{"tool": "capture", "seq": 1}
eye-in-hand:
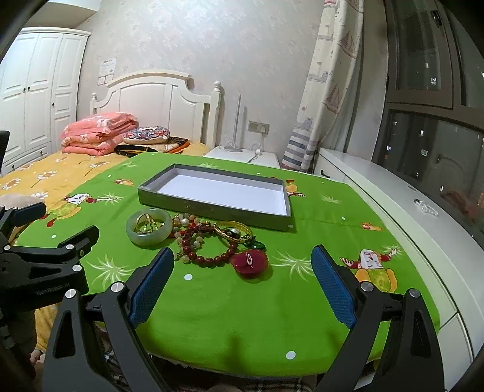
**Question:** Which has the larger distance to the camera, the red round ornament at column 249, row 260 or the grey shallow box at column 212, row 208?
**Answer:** The grey shallow box

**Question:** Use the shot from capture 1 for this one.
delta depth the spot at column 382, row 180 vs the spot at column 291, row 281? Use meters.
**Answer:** ~0.326 meters

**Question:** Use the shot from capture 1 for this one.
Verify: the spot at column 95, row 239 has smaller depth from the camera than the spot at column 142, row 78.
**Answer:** Yes

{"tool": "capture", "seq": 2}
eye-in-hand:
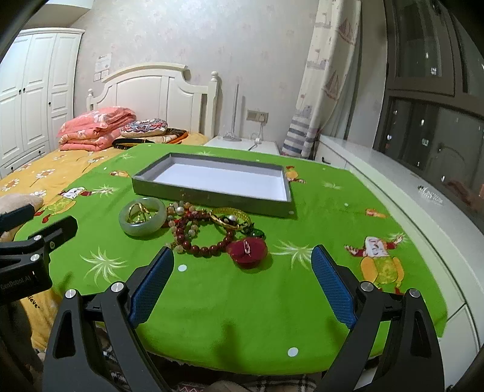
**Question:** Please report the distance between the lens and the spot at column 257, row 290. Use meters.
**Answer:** ~0.186 meters

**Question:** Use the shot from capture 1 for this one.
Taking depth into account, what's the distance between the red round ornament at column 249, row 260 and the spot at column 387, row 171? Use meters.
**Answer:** ~0.981 meters

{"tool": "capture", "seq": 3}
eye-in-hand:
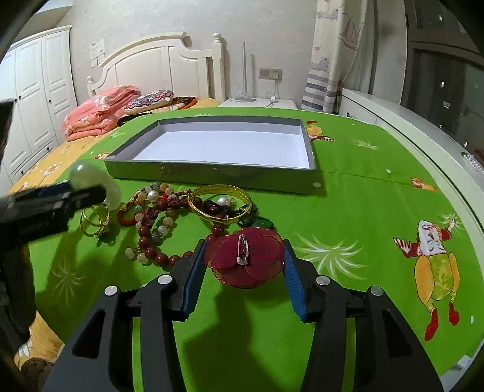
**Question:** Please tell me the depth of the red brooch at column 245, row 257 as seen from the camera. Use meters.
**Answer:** ~0.099 meters

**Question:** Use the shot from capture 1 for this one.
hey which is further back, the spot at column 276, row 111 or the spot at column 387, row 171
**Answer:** The spot at column 276, row 111

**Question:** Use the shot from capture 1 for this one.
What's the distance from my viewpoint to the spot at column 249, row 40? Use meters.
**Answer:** ~1.138 meters

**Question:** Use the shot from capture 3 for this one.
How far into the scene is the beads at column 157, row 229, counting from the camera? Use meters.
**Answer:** ~0.167 meters

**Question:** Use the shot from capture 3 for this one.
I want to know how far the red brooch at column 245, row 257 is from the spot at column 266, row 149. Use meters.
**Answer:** ~0.205 meters

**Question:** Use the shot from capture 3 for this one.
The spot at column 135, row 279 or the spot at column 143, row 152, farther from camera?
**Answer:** The spot at column 143, row 152

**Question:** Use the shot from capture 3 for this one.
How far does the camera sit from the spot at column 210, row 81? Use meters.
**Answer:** ~1.233 meters

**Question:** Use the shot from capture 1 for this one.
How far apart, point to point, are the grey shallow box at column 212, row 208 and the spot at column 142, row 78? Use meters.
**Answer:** ~1.747 meters

